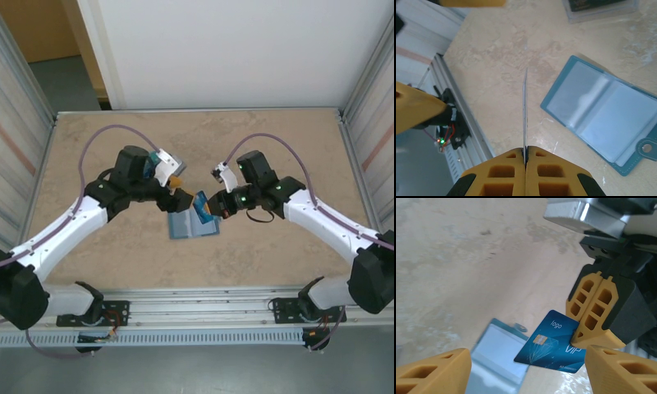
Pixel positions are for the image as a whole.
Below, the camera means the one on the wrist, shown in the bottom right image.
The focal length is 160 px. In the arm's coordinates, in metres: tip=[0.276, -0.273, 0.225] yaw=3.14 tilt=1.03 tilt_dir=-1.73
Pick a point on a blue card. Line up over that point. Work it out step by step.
Blue card: at (553, 340)
Where the gripper would land: (513, 363)
Error right in the image ≈ 0.031 m
Error up in the image ≈ 0.017 m
Image right, in the arm's axes = (cos(yaw), sin(yaw)) = (cos(3.14), sin(3.14)) = (-1.000, 0.002)
Image up, in the arm's axes = (-sin(yaw), cos(yaw)) = (-0.002, -1.000)
Move = error right * image right + error up * image up = 0.031 * (-1.000, 0.002) + 0.017 * (-0.002, -1.000) = (-0.031, -0.017) m
Target = tip + move = (0.276, -0.273) + (-0.031, -0.017) = (0.245, -0.290) m
Distance to move = sqrt((-0.031)^2 + (-0.017)^2) = 0.035 m
Already lined up (within 0.02 m)? 0.035 >= 0.02, so no
